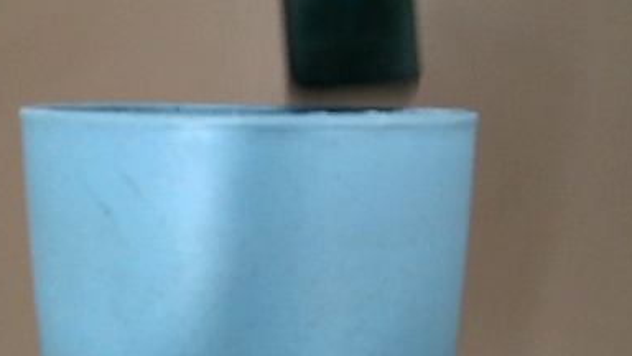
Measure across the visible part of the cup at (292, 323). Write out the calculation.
Physical size ≈ 9.0 cm
Endpoints: (38, 323), (456, 323)
Apparent size = 456 - 38 = 418 px
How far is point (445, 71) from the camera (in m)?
0.555
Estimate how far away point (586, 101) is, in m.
0.542
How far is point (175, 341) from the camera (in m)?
0.109
